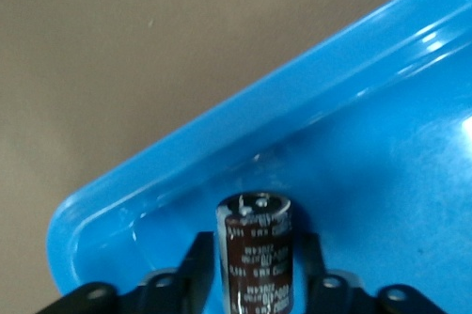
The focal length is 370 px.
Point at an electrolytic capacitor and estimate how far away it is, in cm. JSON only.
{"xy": [255, 259], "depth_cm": 13.1}
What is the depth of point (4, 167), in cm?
18.9
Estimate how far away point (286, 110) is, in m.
0.115
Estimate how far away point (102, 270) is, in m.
0.162
